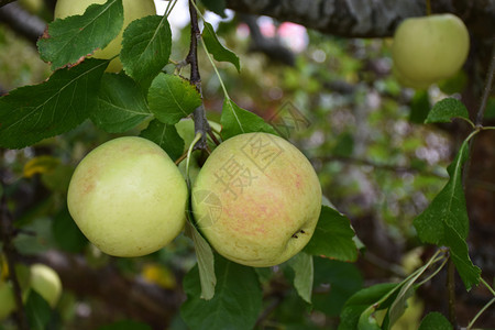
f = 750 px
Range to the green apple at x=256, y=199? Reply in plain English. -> Depth: 40.1cm.
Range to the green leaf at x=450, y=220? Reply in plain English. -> Depth: 46.4cm.
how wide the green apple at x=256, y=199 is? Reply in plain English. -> Probably around 7.3cm.
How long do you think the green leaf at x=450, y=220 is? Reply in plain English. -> About 9.1cm.
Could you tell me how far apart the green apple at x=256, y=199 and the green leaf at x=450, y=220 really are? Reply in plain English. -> Straight line: 13.8cm.
